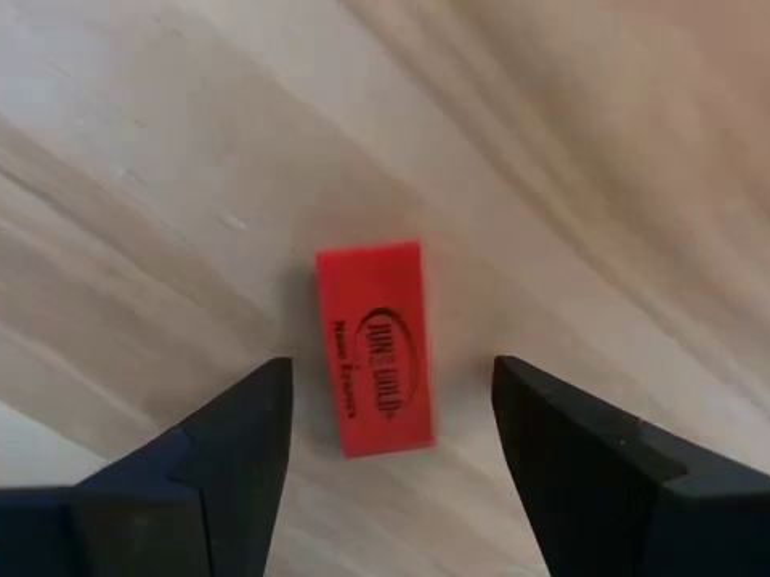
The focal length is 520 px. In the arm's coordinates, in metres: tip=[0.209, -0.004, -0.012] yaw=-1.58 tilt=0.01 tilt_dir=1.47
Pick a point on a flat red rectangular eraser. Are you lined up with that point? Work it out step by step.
Flat red rectangular eraser: at (372, 348)
Going straight down, the gripper lands at: (399, 379)
Error right in the image ≈ -0.006 m
Error up in the image ≈ 0.010 m
Image right, in the arm's axes = (cos(yaw), sin(yaw)) = (cos(-1.58), sin(-1.58)) = (-0.009, -1.000)
Image up, in the arm's axes = (-sin(yaw), cos(yaw)) = (1.000, -0.009)
Move = error right * image right + error up * image up = -0.006 * (-0.009, -1.000) + 0.010 * (1.000, -0.009) = (0.010, 0.006) m
Goal = tip + move = (0.209, -0.004) + (0.010, 0.006) = (0.219, 0.002) m
Length of the move = sqrt(0.010^2 + 0.006^2) = 0.012 m
Lined up (within 0.02 m)? 0.012 < 0.02, so yes
